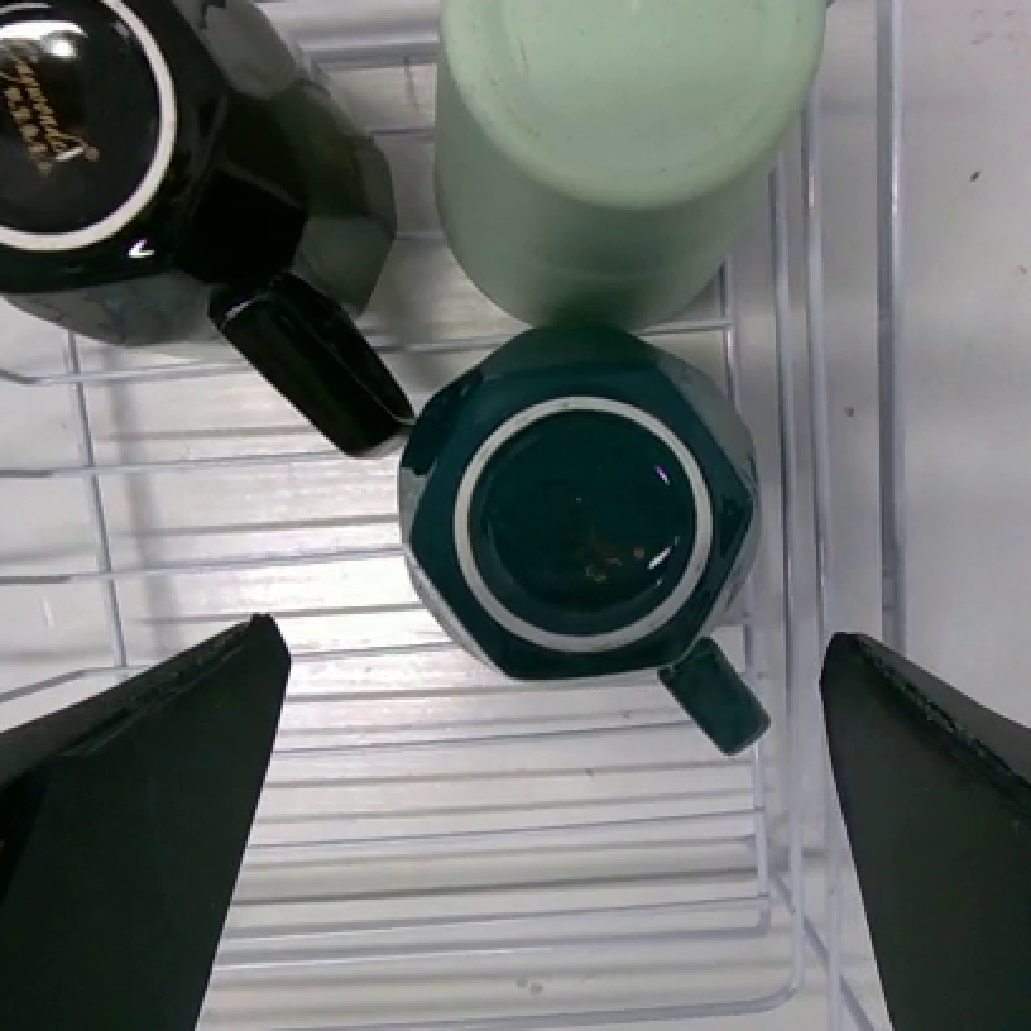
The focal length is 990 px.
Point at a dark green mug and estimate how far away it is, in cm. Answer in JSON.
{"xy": [582, 539], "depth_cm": 18.1}
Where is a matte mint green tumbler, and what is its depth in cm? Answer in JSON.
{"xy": [633, 72], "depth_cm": 15.3}
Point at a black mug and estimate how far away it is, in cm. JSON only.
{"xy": [66, 132], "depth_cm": 17.0}
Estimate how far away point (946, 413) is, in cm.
30.2
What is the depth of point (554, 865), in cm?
33.6
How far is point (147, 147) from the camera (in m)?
0.169
